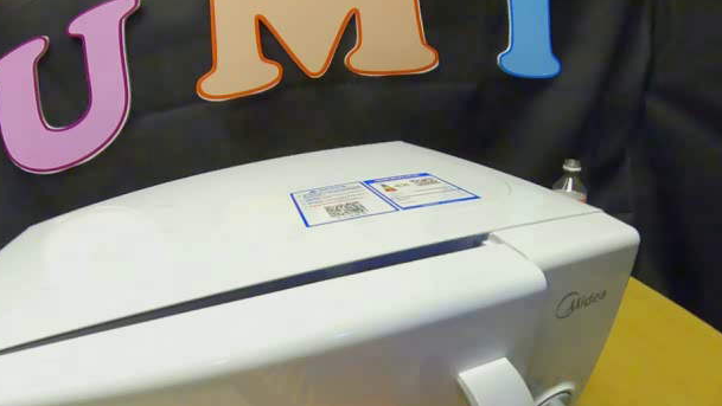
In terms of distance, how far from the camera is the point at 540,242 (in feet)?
0.45

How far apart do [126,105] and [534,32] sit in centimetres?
64.1

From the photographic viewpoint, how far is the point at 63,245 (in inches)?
7.27

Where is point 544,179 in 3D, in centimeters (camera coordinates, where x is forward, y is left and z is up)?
(65.0, -33.5, 6.7)

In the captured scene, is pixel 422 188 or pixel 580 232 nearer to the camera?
pixel 580 232

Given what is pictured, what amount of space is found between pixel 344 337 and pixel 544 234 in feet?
0.32

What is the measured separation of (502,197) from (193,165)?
17.01 inches

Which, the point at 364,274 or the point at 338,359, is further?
the point at 364,274

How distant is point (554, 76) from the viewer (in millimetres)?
595

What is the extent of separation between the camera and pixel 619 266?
0.14 metres

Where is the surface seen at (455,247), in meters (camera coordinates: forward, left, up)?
(0.141, -0.036, -0.019)

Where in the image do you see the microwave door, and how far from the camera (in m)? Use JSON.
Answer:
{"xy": [241, 385], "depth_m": 0.086}

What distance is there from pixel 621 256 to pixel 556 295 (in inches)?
1.83

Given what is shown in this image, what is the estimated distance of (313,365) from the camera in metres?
0.09

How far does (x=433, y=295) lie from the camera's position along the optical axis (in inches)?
4.15

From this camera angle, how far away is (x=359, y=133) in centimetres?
54.0

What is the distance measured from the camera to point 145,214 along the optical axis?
21.5 cm
